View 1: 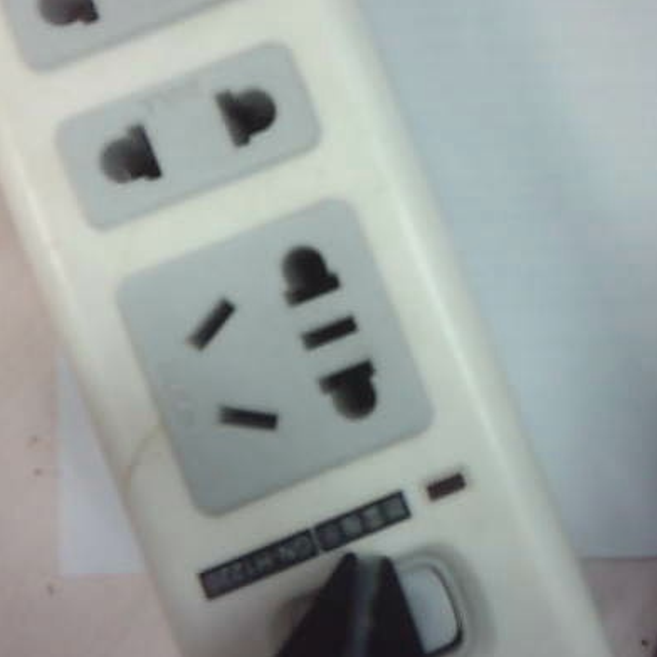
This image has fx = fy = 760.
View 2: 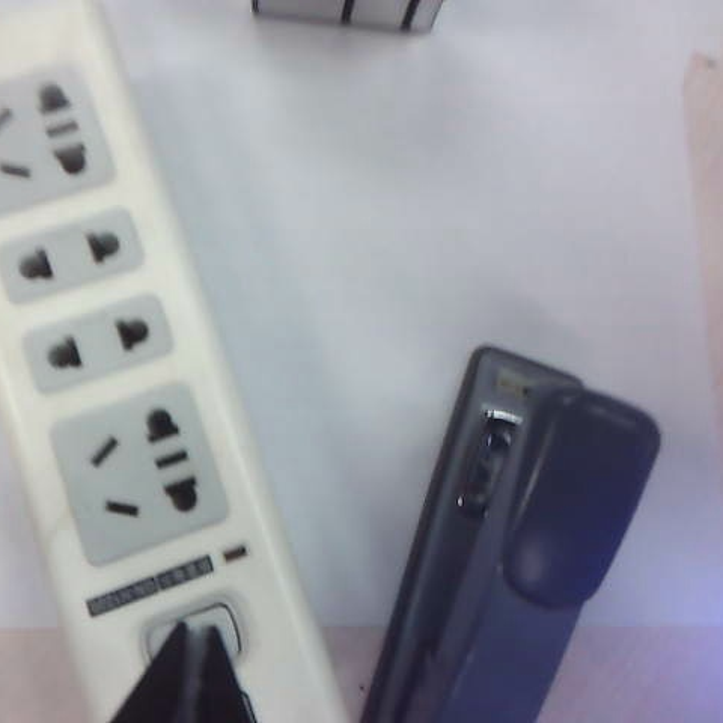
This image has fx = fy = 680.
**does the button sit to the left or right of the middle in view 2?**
left

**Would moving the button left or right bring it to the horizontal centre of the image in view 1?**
left

